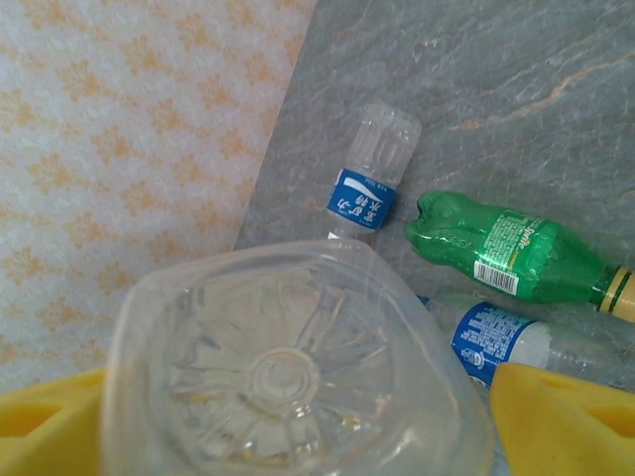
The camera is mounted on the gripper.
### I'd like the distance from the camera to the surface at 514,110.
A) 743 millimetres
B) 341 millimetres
B

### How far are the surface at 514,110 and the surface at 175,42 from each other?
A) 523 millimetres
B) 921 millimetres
A

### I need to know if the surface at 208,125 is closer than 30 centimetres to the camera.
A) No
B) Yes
A

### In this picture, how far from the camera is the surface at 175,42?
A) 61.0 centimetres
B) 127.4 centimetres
A

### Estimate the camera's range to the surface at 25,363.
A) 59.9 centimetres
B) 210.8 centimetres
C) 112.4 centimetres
A

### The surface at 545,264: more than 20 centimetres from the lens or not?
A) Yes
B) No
A

